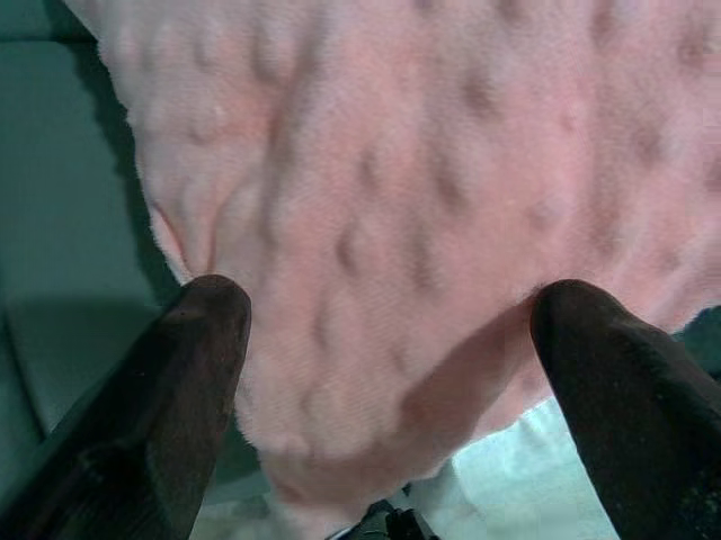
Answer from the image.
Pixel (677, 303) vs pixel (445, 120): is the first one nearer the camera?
no
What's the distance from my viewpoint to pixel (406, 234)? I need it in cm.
9.4
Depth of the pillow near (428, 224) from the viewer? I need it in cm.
9.2
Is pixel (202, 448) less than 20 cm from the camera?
yes
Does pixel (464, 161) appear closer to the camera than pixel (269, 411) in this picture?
yes
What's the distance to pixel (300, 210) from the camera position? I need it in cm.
9.8
